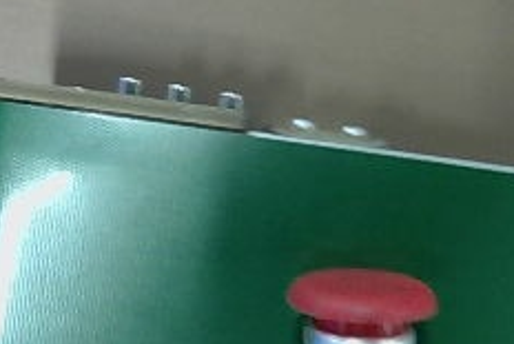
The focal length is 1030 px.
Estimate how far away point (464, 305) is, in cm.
29.1
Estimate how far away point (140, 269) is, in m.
0.29
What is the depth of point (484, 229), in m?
0.29
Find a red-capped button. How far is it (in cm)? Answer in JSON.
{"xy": [355, 302], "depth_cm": 27.9}
